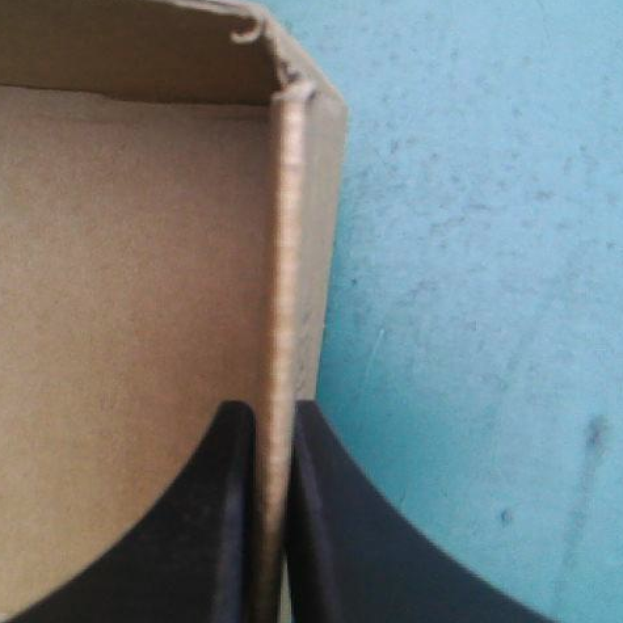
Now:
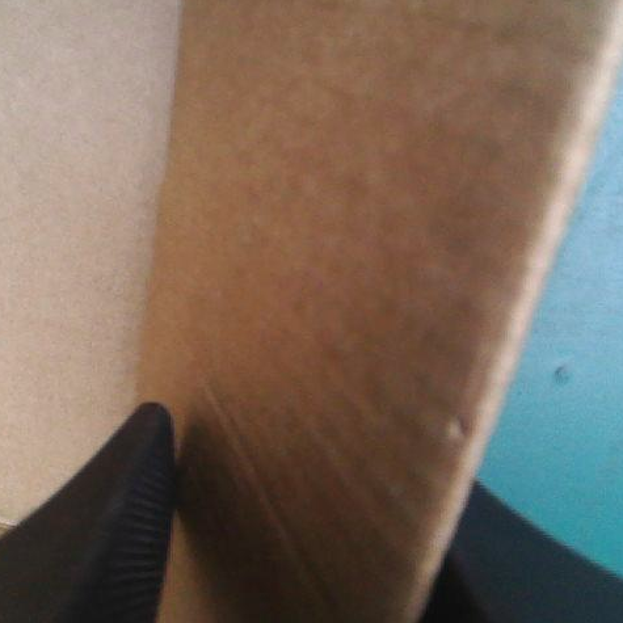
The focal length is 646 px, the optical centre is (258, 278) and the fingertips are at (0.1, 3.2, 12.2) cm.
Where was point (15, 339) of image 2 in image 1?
[37, 457]
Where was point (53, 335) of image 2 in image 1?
[68, 451]
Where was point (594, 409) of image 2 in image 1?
[536, 549]
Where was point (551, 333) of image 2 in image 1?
[494, 480]
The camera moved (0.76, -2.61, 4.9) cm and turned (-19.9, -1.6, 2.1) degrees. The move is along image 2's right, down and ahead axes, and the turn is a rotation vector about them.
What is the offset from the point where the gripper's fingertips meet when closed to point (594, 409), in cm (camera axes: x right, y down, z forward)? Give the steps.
In image 1: (536, 549)
Lens distortion: small
With the camera's turn undone = (536, 549) rotated by (19.9, 1.6, -2.1) degrees = (541, 302)
Disparity in y = 302 - 409 = -107 px
Pixels from centre = 302 - 278 = 24 px
Depth = (focal length * move down - pixels from centre * move ahead) / disparity = (646 * (-2.61) - 24 * 4.9) / (-107) = (-1686.06 - 117.6) / (-107) = -1803.66 / (-107) = 16.9 cm
Right of the camera = (x - centre x) * depth / focal length = (594 - 258) * 16.9 / 646 = 8.8 cm
Down from the camera = (y - centre y) * depth / focal length = (409 - 278) * 16.9 / 646 = 3.4 cm
From the fingertips = (right, down, depth) - fingertips = (8.8, 3.4, 16.9) - (0.1, 3.2, 12.2) = (8.7, 0.2, 4.7) cm
Between the fingers? no
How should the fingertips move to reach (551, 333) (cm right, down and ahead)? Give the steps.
In image 1: (494, 480)
Lens distortion: small
With the camera's turn undone = (494, 480) rotated by (19.9, 1.6, -2.1) degrees = (507, 242)
Disparity in y = 242 - 333 = -91 px
Pixels from centre = 242 - 278 = -36 px
Depth = (focal length * move down - pixels from centre * move ahead) / disparity = (646 * (-2.61) - (-36) * 4.9) / (-91) = (-1686.06 - (-176.4)) / (-91) = -1509.66 / (-91) = 16.6 cm
Right of the camera = (x - centre x) * depth / focal length = (551 - 258) * 16.6 / 646 = 7.5 cm
Down from the camera = (y - centre y) * depth / focal length = (333 - 278) * 16.6 / 646 = 1.4 cm
From the fingertips = (right, down, depth) - fingertips = (7.5, 1.4, 16.6) - (0.1, 3.2, 12.2) = (7.4, -1.8, 4.4) cm
Between the fingers? no
